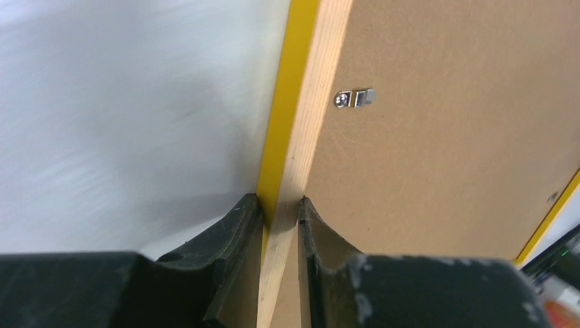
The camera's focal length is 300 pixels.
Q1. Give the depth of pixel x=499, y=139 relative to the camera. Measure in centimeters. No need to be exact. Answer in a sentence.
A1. Measured from the camera, pixel x=499, y=139 is 23 centimeters away.

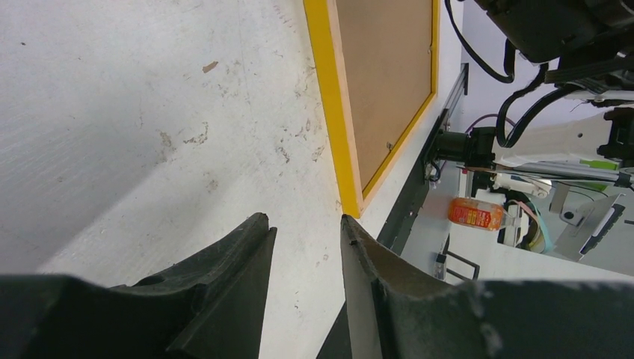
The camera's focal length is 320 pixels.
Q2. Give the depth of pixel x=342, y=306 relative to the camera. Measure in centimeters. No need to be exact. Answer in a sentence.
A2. Measured from the camera, pixel x=342, y=306 is 43 centimeters away.

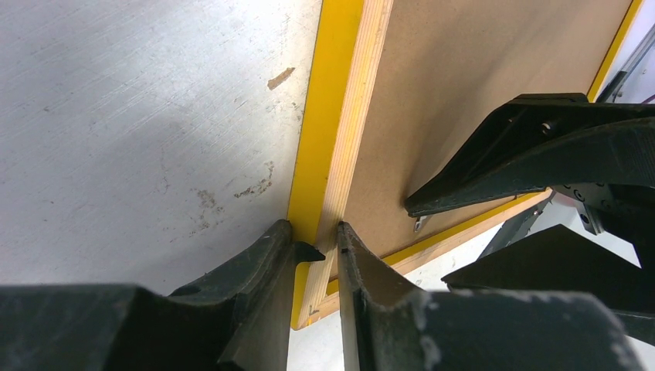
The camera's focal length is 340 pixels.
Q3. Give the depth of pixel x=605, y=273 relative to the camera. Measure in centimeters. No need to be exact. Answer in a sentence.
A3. Measured from the camera, pixel x=605, y=273 is 16 centimeters away.

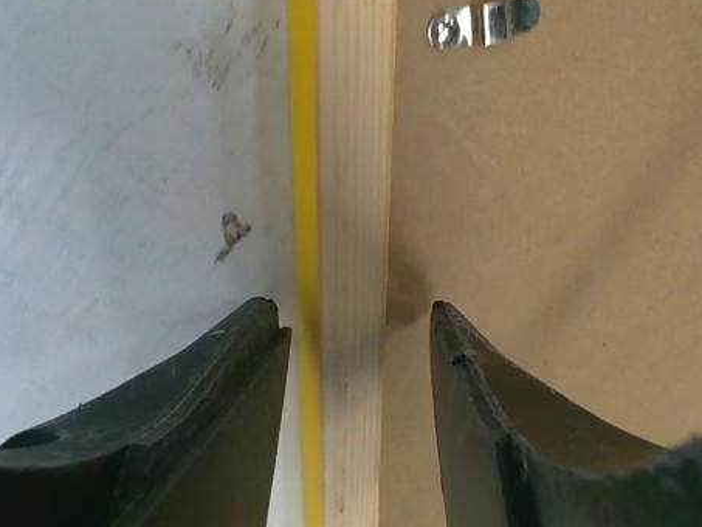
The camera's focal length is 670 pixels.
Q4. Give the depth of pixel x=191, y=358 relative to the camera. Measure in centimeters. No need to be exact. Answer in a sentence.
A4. Measured from the camera, pixel x=191, y=358 is 11 centimeters away.

